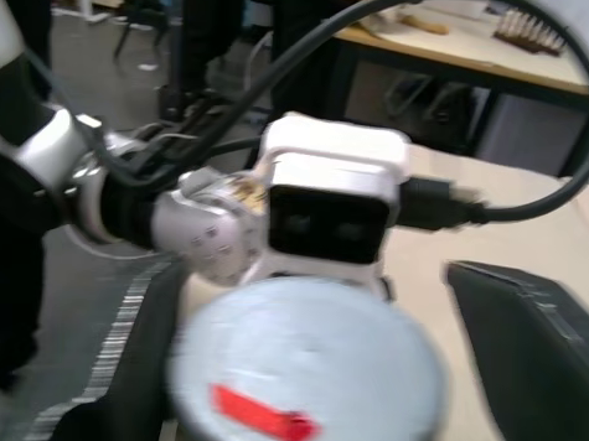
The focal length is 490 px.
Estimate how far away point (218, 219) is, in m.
0.26
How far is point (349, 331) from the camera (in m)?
0.09
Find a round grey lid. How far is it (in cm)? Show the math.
Pixel: (310, 347)
Endpoints: (176, 346), (441, 407)
Span in the image = √((441 − 176)² + (407 − 346)²) = 272 px
True span ≈ 4.4 cm
Distance = focal length × true span / span in the image = 490 × 4.4 / 272 = 7.9 cm
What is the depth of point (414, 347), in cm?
8.6
